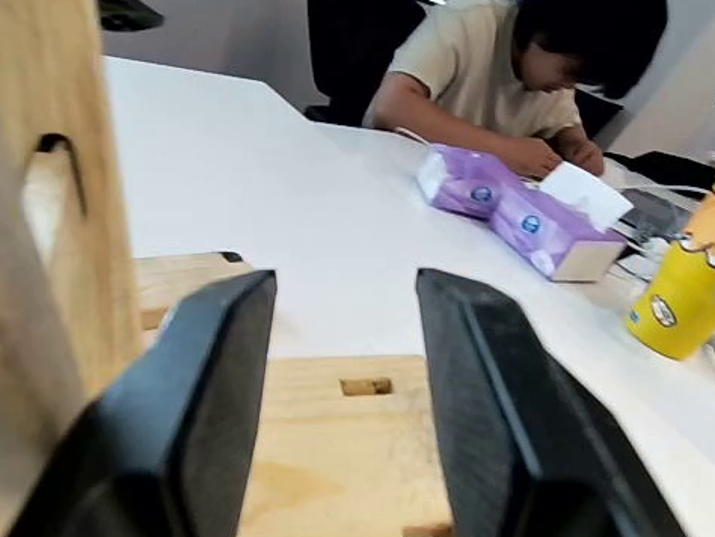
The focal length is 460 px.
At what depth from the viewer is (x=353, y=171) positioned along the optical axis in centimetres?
63.2

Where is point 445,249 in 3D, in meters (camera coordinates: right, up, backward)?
(0.098, 0.021, -0.518)

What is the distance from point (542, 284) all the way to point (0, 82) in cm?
52.8

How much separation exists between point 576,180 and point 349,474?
0.488 meters

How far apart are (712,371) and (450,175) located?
1.146 ft

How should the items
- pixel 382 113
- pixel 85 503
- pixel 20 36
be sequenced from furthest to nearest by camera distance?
pixel 382 113
pixel 20 36
pixel 85 503

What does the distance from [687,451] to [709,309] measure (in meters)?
0.153

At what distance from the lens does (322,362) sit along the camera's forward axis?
26.7 centimetres

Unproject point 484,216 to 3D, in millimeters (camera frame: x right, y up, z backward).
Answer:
(170, 70, -623)

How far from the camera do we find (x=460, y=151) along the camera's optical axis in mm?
636

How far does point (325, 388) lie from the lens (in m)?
0.252

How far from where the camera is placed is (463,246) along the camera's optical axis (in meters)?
0.543

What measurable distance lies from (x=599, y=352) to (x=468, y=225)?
0.227 m

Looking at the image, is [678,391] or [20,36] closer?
[20,36]

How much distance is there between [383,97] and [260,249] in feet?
1.975

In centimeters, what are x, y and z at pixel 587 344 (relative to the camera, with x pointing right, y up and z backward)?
(21.5, -7.1, -44.4)

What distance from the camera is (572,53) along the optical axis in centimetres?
89.1

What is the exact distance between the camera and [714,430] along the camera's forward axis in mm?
393

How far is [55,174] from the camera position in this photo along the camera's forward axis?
0.088 m

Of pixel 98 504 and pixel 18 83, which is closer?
pixel 98 504

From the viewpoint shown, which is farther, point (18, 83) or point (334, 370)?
point (334, 370)

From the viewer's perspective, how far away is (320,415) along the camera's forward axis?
236 millimetres

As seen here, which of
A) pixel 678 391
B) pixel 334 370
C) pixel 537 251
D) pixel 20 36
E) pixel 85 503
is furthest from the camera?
pixel 537 251
